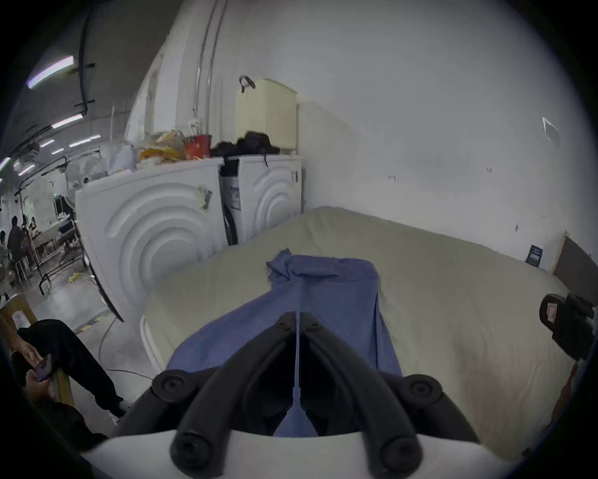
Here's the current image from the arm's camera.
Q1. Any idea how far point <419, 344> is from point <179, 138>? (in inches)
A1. 41.3in.

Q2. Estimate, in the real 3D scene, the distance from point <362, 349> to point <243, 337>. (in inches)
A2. 8.8in.

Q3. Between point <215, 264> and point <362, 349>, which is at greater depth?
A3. Point <215, 264>.

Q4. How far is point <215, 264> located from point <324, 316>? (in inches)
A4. 14.5in.

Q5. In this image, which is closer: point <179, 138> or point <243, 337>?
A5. Point <243, 337>.

